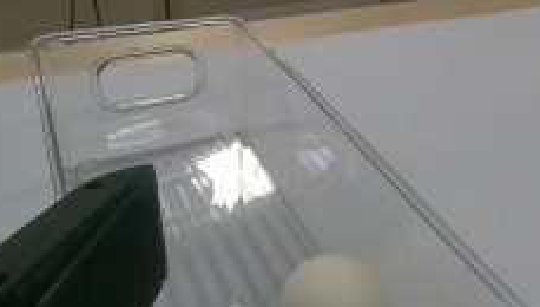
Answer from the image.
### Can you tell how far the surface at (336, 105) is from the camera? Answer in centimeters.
Estimated at 34.9 cm.

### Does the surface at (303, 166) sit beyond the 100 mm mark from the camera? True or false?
true

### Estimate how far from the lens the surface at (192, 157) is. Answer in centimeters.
That's 30.1 cm.

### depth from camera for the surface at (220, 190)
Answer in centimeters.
I'd estimate 27.8 cm.

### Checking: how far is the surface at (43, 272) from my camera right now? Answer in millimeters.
I'd estimate 66 mm.

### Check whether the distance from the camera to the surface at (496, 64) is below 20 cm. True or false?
false

